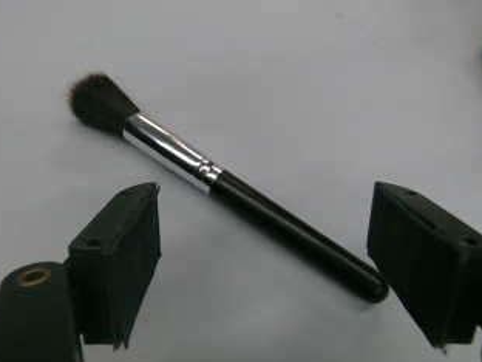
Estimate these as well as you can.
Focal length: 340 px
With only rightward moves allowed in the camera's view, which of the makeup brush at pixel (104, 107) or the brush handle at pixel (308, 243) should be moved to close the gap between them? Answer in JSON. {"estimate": "the makeup brush"}
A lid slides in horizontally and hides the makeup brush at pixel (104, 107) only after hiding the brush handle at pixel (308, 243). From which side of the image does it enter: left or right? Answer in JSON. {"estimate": "right"}
